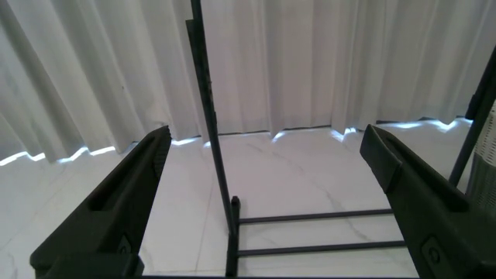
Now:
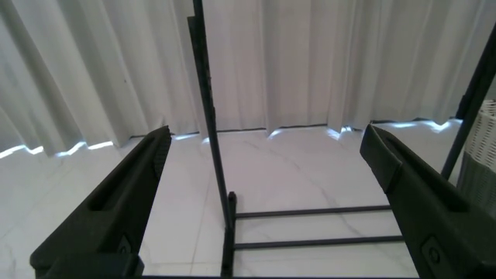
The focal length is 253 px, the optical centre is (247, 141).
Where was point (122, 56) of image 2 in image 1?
[122, 60]
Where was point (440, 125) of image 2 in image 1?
[447, 125]
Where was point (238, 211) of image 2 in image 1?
[241, 216]
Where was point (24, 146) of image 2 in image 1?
[26, 153]
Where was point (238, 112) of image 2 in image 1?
[240, 115]
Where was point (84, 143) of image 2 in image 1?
[86, 149]
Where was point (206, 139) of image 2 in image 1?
[208, 143]
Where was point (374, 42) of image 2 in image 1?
[377, 41]
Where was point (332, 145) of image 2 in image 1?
[336, 147]
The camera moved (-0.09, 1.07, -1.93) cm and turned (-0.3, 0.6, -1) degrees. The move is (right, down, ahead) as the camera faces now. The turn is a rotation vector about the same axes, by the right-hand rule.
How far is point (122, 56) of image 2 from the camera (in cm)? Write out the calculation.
Same point in image 1: (122, 60)
Lens distortion: small
With the camera's turn undone = (122, 60) rotated by (0.3, -0.6, 1) degrees = (120, 56)
Disparity in x = 120 - 122 = -2 px, too small to triangulate
Depth by eye: about 137.7 cm
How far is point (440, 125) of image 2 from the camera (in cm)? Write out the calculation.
Same point in image 1: (447, 125)
Lens distortion: small
With the camera's turn undone = (447, 125) rotated by (0.3, -0.6, 1) degrees = (443, 127)
Disparity in x = 443 - 440 = 3 px, too small to triangulate
Depth by eye: about 151.8 cm
